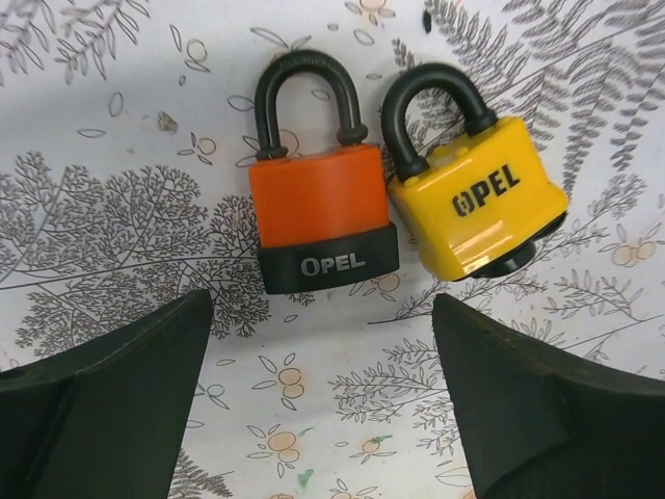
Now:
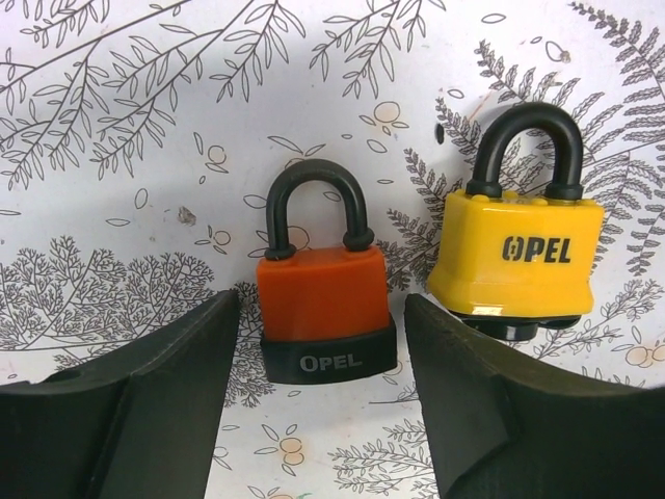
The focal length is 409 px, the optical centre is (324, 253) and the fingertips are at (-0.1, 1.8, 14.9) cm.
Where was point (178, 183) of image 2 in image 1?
[156, 85]
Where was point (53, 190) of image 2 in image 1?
[15, 97]
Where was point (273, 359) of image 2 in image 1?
[272, 267]
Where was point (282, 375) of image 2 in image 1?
[282, 285]
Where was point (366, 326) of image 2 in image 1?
[366, 224]
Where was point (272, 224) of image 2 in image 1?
[262, 120]
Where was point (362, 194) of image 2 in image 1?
[353, 86]
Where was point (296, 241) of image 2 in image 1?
[287, 144]
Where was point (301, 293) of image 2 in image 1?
[296, 192]
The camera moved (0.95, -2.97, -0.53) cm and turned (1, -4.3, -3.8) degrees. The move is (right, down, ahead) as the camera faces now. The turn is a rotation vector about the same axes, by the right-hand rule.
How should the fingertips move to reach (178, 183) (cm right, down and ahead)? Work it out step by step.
Same point in image 1: (156, 85)
Lens distortion: small
With the camera's turn undone = (156, 85) rotated by (-1, 4.3, 3.8) degrees = (203, 88)
Disparity in y = 88 - 183 = -95 px
Pixels from centre = 88 - 253 = -165 px
Depth = (focal length * move down - pixels from centre * move ahead) / disparity = (409 * (-2.97) - (-165) * (-0.53)) / (-95) = (-1214.73 - 87.45) / (-95) = -1302.18 / (-95) = 13.7 cm
Right of the camera = (x - centre x) * depth / focal length = (178 - 324) * 13.7 / 409 = -4.9 cm
Down from the camera = (y - centre y) * depth / focal length = (183 - 253) * 13.7 / 409 = -2.3 cm
From the fingertips = (right, down, depth) - fingertips = (-4.9, -2.3, 13.7) - (-0.1, 1.8, 14.9) = (-4.8, -4.1, -1.2) cm
Is that point where the fingertips would close? no
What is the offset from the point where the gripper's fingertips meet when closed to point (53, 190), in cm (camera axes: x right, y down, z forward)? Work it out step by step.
Same point in image 1: (15, 97)
Lens distortion: small
With the camera's turn undone = (15, 97) rotated by (-1, 4.3, 3.8) degrees = (72, 95)
Disparity in y = 95 - 190 = -95 px
Pixels from centre = 95 - 253 = -158 px
Depth = (focal length * move down - pixels from centre * move ahead) / disparity = (409 * (-2.97) - (-158) * (-0.53)) / (-95) = (-1214.73 - 83.74) / (-95) = -1298.47 / (-95) = 13.7 cm
Right of the camera = (x - centre x) * depth / focal length = (53 - 324) * 13.7 / 409 = -9.1 cm
Down from the camera = (y - centre y) * depth / focal length = (190 - 253) * 13.7 / 409 = -2.1 cm
From the fingertips = (right, down, depth) - fingertips = (-9.1, -2.1, 13.7) - (-0.1, 1.8, 14.9) = (-9.0, -3.9, -1.2) cm
Is that point where the fingertips would close? no
